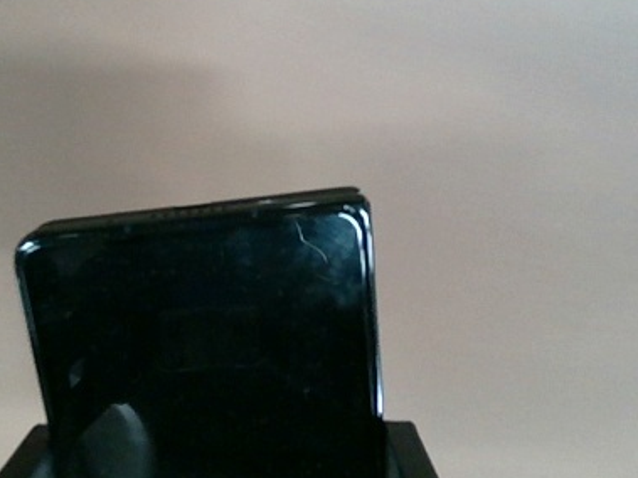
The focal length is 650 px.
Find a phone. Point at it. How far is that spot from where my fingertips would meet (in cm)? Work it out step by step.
Where the fingertips would meet: pixel (226, 444), depth: about 16.4 cm
Phone: pixel (204, 337), depth: about 13.6 cm
Ahead = object depth - fingertip depth = 13.6 - 16.4 = -2.8 cm
Right of the fingertips: about -0.3 cm
Down from the fingertips: about -3.3 cm
Straight-line distance = sqrt(ahead^2 + right^2 + down^2) = sqrt((-2.8)^2 + (-0.3)^2 + (-3.3)^2) = 4.3 cm
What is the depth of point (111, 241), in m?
0.130
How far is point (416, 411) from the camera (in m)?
0.332
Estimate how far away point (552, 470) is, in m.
0.369
